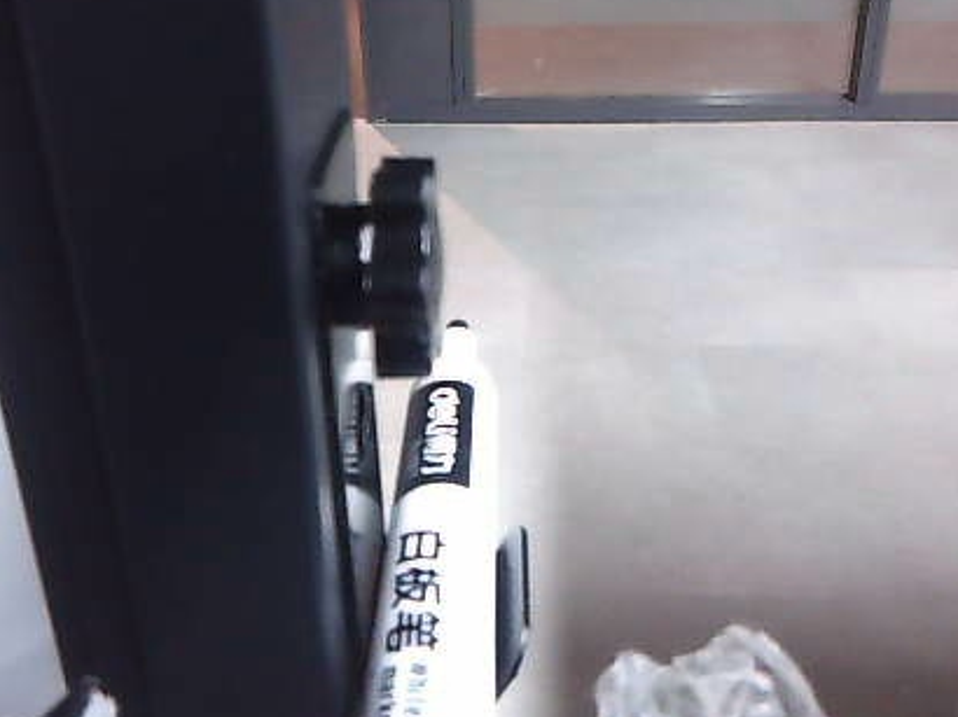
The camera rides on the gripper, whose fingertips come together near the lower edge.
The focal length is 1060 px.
Gripper aimed at the black clamp knob, within 0.6 inches? (yes/no)
No
how far is the black clamp knob in front of gripper along the direction its pointing
0.9 inches ahead.
